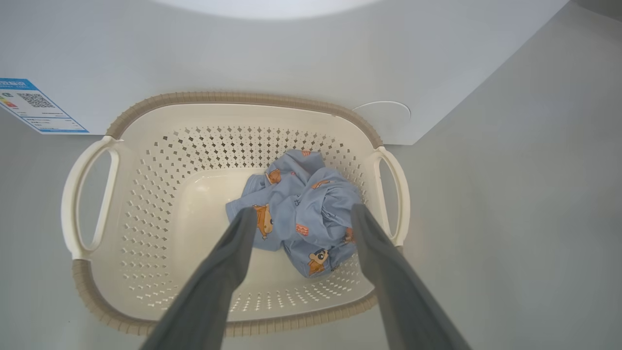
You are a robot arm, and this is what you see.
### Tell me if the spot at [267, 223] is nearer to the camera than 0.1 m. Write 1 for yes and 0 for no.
0

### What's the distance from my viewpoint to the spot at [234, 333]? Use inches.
7.3

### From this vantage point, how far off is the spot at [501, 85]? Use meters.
0.594

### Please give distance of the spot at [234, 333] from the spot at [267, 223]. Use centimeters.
14.4

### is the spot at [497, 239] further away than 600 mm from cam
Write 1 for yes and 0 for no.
0

